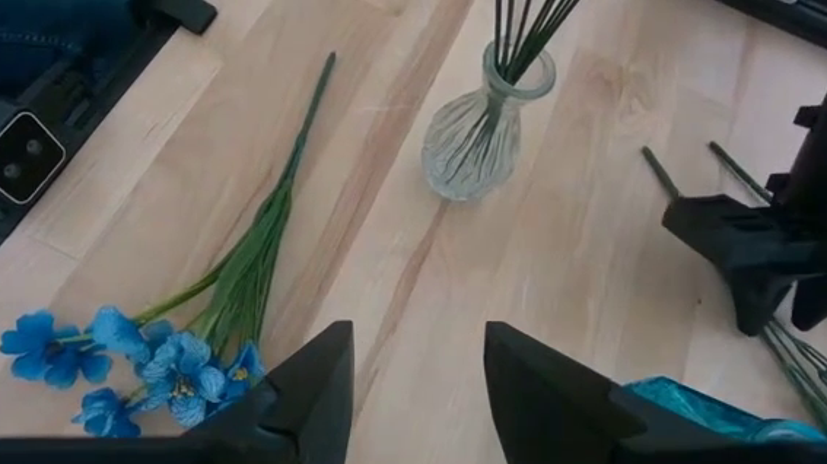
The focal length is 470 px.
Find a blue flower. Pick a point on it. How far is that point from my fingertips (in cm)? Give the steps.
Where the fingertips would meet: at (423, 339), depth ≈ 10.9 cm
Blue flower: at (185, 381), depth ≈ 17.6 cm
Forward = object depth − fingertip depth = 17.6 − 10.9 = 6.7 cm
Right of the fingertips ≈ -8.3 cm
Down from the fingertips ≈ 2.8 cm
Distance = √(forward² + right² + down²) = √(6.7² + (-8.3)² + 2.8²) = 11.0 cm
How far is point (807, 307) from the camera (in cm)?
31.6
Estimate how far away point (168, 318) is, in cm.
27.2
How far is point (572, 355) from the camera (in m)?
0.302
